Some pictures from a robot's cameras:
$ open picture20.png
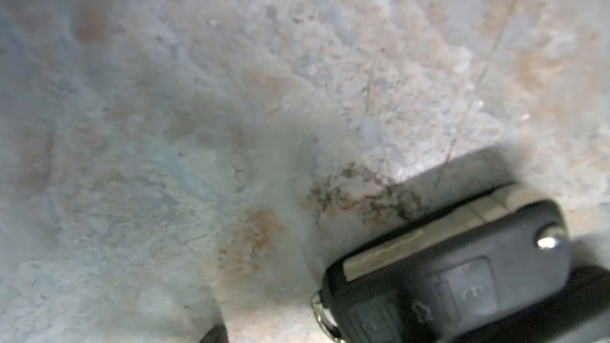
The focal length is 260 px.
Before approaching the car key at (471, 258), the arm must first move 3.8 cm right and 4.5 cm up.
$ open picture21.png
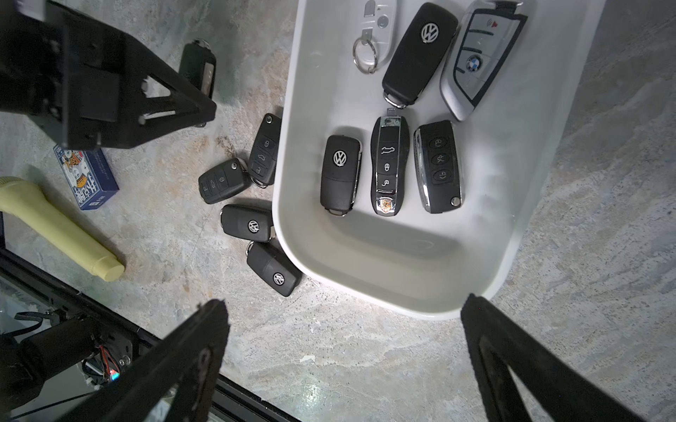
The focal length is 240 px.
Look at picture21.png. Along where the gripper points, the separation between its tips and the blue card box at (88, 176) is 23.2 cm.
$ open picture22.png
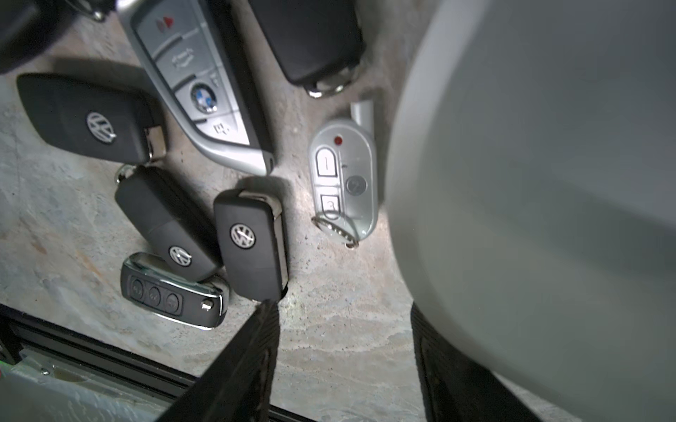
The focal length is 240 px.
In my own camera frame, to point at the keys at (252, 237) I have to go up.
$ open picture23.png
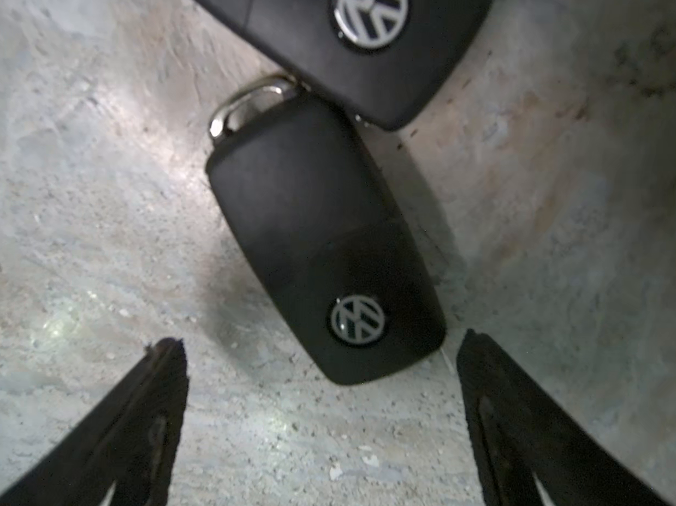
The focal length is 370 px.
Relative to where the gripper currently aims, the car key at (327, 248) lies 0.3 cm right and 4.1 cm up.
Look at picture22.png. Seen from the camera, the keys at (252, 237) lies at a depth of 12.3 cm.
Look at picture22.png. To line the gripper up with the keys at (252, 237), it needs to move 4.7 cm left.
